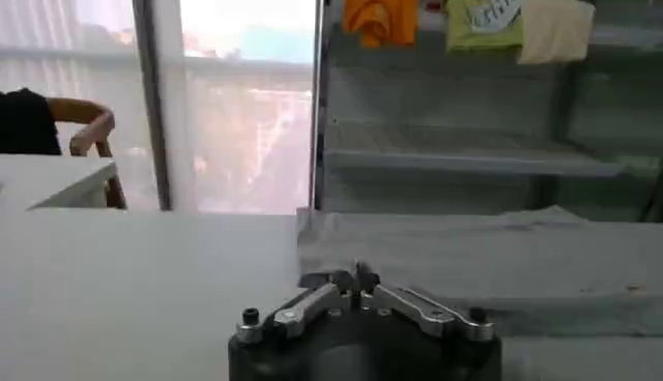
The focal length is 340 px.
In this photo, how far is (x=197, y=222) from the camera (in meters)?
0.391

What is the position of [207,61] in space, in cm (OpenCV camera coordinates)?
(-52.4, -55.9, 142.7)

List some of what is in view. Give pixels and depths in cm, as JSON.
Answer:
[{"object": "shirt", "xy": [497, 253], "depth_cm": 36.6}]

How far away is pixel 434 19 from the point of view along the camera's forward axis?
872mm

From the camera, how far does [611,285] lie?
1.063ft

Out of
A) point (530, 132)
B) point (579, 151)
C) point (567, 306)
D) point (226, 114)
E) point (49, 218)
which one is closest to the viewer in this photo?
point (567, 306)

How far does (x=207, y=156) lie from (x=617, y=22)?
5.270 feet

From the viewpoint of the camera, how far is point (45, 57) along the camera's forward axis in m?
1.429

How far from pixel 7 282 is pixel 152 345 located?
156mm

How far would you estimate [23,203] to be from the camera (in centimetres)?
41.0

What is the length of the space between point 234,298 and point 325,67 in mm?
632

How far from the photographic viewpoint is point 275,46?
54.98 inches

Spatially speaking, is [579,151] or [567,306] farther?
[579,151]

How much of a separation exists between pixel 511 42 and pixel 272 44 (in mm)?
907

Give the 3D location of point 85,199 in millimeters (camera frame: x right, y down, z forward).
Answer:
(-367, 7, 503)

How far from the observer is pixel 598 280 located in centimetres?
33.0

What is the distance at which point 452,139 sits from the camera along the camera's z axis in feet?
3.848

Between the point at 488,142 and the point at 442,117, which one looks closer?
the point at 488,142
